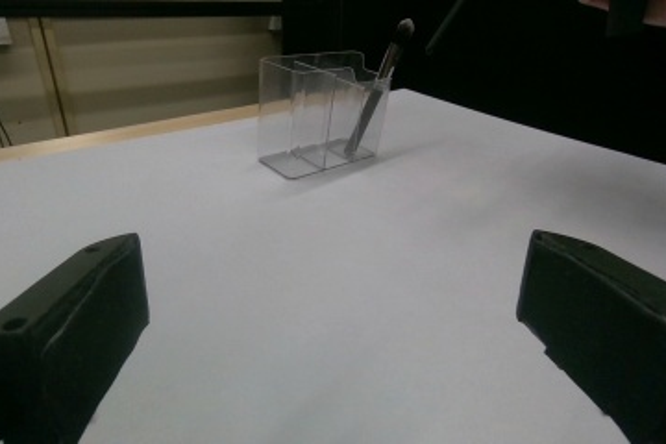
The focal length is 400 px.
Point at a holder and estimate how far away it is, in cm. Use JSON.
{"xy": [322, 97], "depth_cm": 35.5}
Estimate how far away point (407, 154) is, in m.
0.459
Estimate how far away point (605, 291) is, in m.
0.069
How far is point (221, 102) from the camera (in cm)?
177.8
